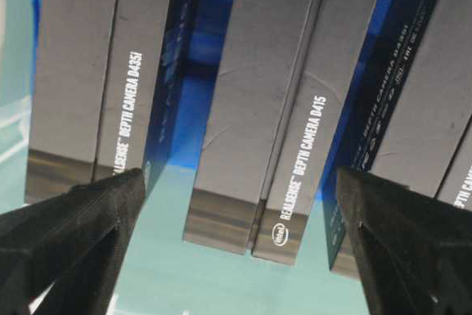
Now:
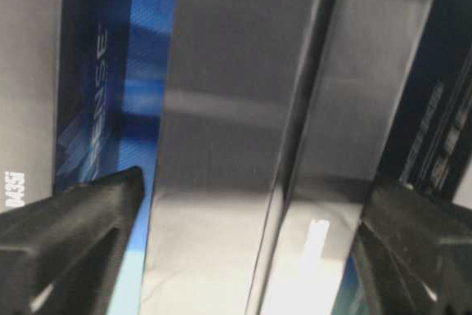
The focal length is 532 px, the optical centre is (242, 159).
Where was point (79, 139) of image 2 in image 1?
[170, 47]
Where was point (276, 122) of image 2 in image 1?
[297, 27]
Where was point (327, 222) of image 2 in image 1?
[324, 99]
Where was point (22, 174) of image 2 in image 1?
[140, 54]
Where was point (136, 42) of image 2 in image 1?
[203, 5]
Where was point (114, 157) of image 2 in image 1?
[179, 87]
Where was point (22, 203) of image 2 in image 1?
[137, 73]
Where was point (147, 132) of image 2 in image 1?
[203, 74]
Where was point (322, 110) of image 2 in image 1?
[325, 21]
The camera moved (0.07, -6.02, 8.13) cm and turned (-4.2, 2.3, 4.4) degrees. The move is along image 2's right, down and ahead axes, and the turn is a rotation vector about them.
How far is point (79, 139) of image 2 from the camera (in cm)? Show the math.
Same point in image 1: (170, 47)
Lens distortion: small
Corrected for the turn = (170, 47) rotated by (4.2, -2.3, -4.4) degrees = (136, 12)
Parallax in y = 12 - 139 = -127 px
Pixels from centre = 12 - 159 = -147 px
Depth = (focal length × move down - pixels from centre × move ahead) / parallax = (532 × (-6.02) - (-147) × 8.13) / (-127) = (-3202.64 - (-1195.11)) / (-127) = -2007.53 / (-127) = 15.8 cm
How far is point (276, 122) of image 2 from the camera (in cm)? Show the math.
Same point in image 1: (297, 27)
Lens distortion: small
Corrected for the turn = (297, 27) rotated by (4.2, -2.3, -4.4) degrees = (264, -18)
Parallax in y = -18 - 122 = -140 px
Pixels from centre = -18 - 159 = -177 px
Depth = (focal length × move down - pixels from centre × move ahead) / parallax = (532 × (-6.02) - (-177) × 8.13) / (-140) = (-3202.64 - (-1439.01)) / (-140) = -1763.63 / (-140) = 12.6 cm
